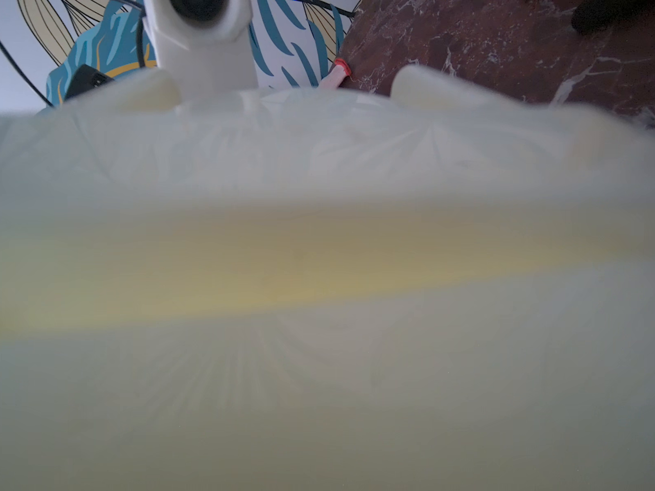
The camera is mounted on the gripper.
lens-to-surface at <272, 55> distance	0.60m.
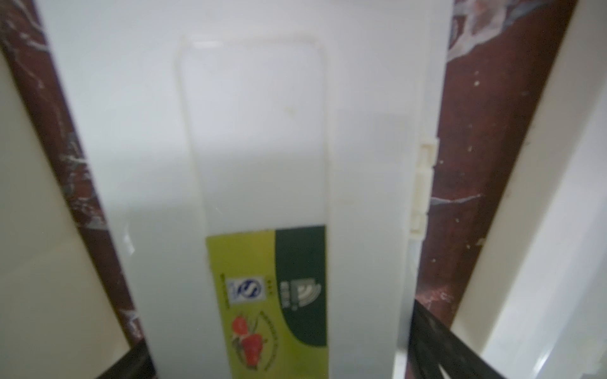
lens-to-surface at <543, 17> distance	0.08m.
